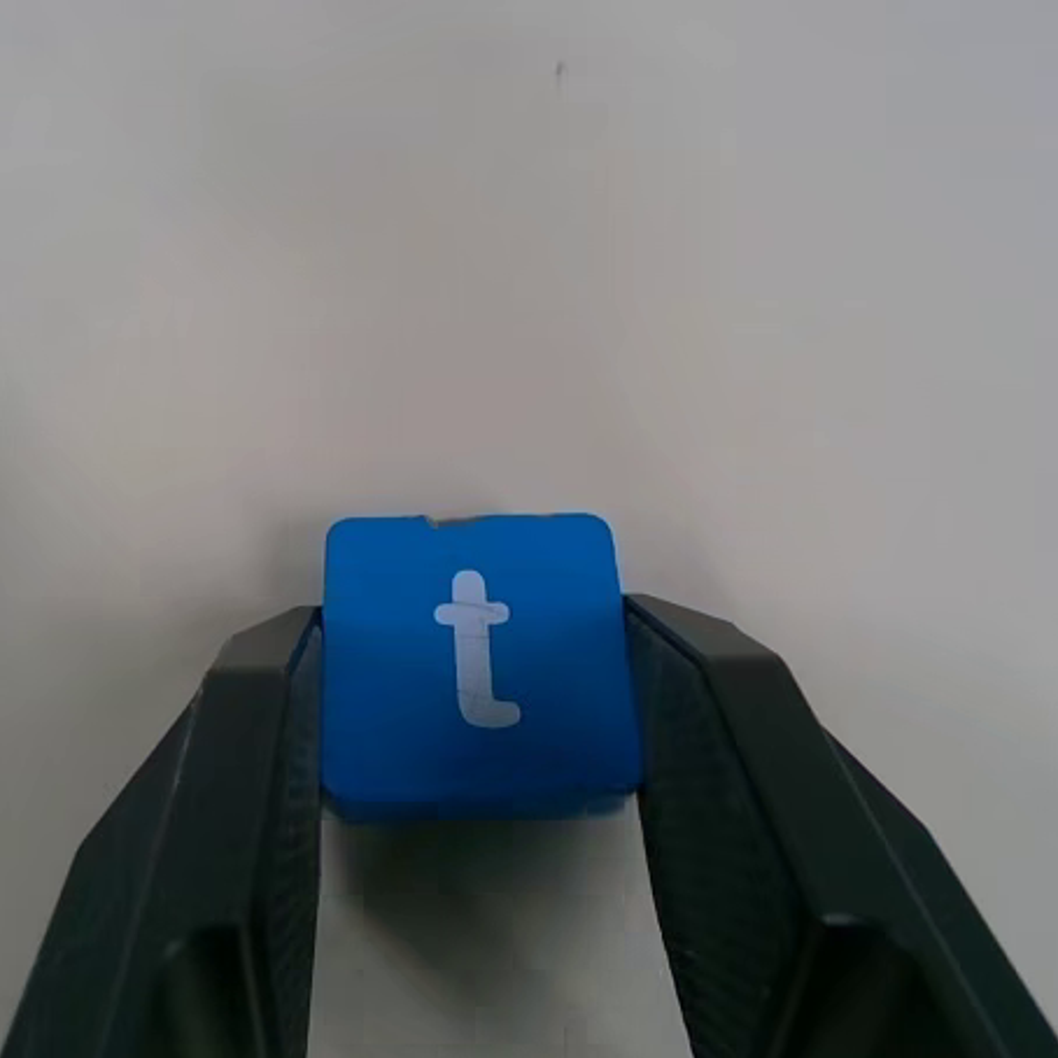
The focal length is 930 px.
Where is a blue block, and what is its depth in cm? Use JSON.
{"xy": [476, 662], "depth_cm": 9.2}
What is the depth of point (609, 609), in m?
0.095
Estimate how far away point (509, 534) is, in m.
0.099
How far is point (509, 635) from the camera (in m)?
0.093
